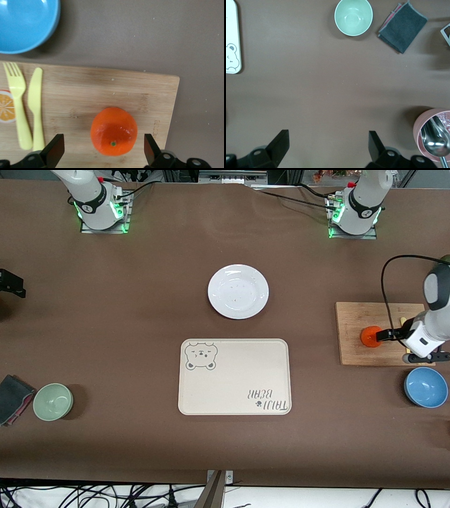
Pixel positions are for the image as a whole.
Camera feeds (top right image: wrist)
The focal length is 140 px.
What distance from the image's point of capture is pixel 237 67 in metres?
0.512

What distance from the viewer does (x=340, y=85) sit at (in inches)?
20.36

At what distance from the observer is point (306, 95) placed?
0.530m

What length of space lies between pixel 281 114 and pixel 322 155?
250 millimetres

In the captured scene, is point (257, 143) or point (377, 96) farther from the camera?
point (257, 143)

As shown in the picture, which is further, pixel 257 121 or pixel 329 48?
pixel 257 121

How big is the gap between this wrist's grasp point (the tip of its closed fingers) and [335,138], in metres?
0.433

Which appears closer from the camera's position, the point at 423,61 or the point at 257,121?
the point at 423,61

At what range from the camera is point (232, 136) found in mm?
576

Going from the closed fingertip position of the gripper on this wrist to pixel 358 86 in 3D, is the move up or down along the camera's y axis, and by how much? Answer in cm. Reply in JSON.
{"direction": "up", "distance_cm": 5.2}

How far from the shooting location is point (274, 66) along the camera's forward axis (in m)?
0.510

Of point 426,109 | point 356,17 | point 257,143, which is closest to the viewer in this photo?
point 356,17

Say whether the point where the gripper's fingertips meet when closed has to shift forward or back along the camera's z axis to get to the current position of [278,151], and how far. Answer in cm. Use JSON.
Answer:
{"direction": "back", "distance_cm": 4.0}

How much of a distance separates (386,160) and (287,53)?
1.609ft

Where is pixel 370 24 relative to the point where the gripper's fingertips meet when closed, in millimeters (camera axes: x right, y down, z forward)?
(108, -248, 259)

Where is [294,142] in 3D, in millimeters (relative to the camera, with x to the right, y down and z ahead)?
(-190, 248, 574)

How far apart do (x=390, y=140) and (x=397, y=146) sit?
0.040 metres

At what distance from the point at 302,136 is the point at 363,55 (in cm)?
41.0

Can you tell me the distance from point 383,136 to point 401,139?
72 millimetres

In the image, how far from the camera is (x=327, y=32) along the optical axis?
0.480 m

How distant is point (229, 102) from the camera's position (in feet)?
1.791

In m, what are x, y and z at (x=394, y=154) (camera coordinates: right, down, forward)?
(0.043, 0.054, 0.103)

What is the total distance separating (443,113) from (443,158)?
6.10 inches

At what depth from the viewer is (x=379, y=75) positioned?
50.6cm

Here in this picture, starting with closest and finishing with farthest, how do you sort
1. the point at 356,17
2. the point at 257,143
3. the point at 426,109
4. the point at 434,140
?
the point at 356,17, the point at 434,140, the point at 426,109, the point at 257,143

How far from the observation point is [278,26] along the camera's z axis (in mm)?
480

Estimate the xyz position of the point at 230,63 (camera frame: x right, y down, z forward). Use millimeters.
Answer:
(-413, -79, 510)
